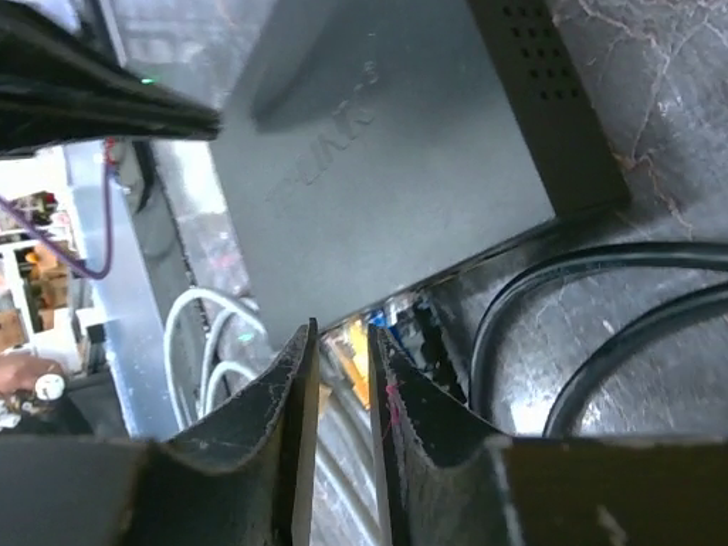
Input: I want to know how far the spot at pixel (263, 314) is from the camera. Roughly is fine. Answer in a sentence.
Output: Its depth is about 9 inches.
Input: I want to know how far the spot at pixel (295, 7) is from the camera. Roughly is fine. Answer in a sentence.
Output: Its depth is about 6 inches.
Input: I want to know how far the spot at pixel (109, 196) is from the camera. Roughly is fine. Answer in a sentence.
Output: Its depth is about 23 inches.
Input: I want to know how far the spot at pixel (264, 37) is from the camera. Roughly is fine. Answer in a sentence.
Output: Its depth is about 7 inches.
Input: I want to know how far the spot at pixel (47, 424) is from the camera. Roughly is fine. Answer in a sentence.
Output: Its depth is about 35 inches.
